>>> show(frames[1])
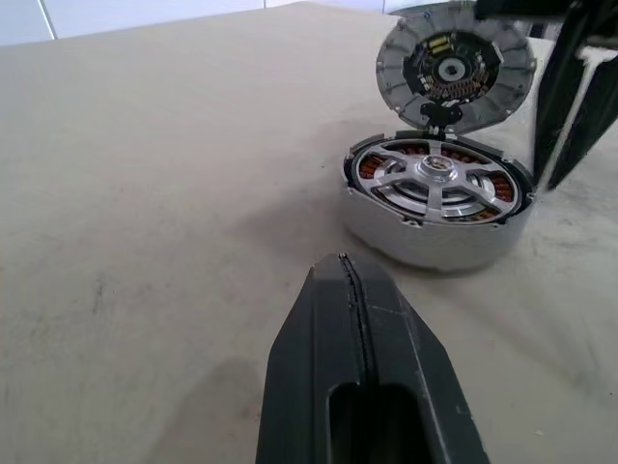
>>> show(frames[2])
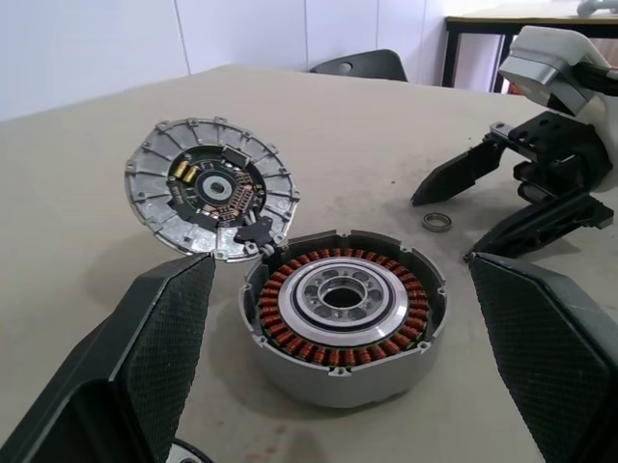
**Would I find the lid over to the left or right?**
left

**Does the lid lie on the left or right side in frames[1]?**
right

